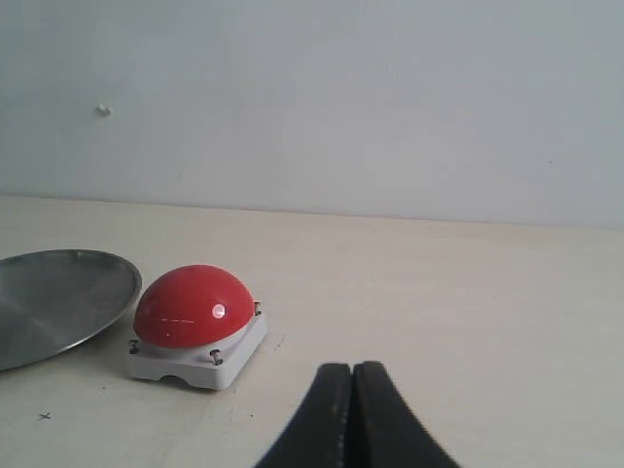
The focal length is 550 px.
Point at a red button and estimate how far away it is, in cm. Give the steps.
Position in the image: (194, 307)
Edge pixels: (135, 316), (265, 335)
Apparent span = √((265 - 135)² + (335 - 316)²) = 131 px
Physical span ≈ 10.2 cm
Distance from the camera = focal length × physical span / apparent span = 550 × 10.2 / 131 = 42.8 cm
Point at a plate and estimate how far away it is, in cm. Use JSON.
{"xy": [54, 299], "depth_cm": 53.7}
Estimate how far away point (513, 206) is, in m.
0.661
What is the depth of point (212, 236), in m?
0.662
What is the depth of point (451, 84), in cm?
60.9
